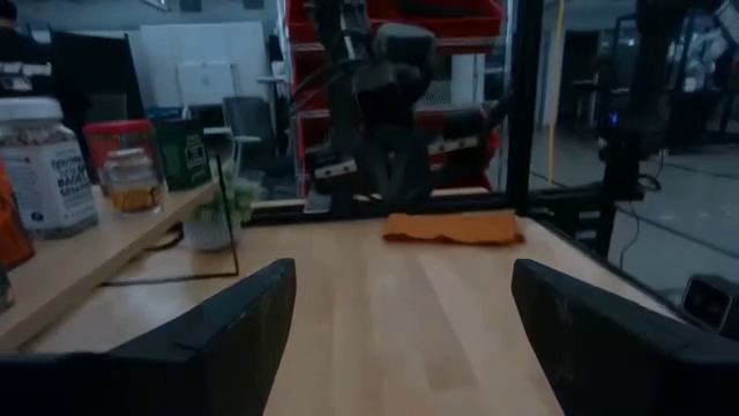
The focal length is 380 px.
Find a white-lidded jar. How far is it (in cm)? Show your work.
Pixel: (42, 157)
Opposite edges: (21, 98), (68, 236)
Span in pixels = √((68 − 21)² + (236 − 98)²) = 146 px
Real span ≈ 10.8 cm
Depth = focal length × real span ÷ span in pixels = 380 × 10.8 ÷ 146 = 28.1 cm
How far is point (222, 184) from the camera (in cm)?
50.2
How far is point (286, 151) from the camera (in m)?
3.502
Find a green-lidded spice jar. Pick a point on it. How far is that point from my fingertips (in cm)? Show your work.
Where the fingertips would meet: pixel (406, 277), depth ≈ 11.0 cm
Green-lidded spice jar: pixel (183, 151), depth ≈ 42.4 cm
Ahead = object depth − fingertip depth = 42.4 − 11.0 = 31.4 cm
Right of the fingertips ≈ -22.6 cm
Down from the fingertips ≈ -8.7 cm
Straight-line distance = √(ahead² + right² + down²) = √(31.4² + (-22.6)² + (-8.7)²) = 39.7 cm
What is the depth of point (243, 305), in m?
0.075
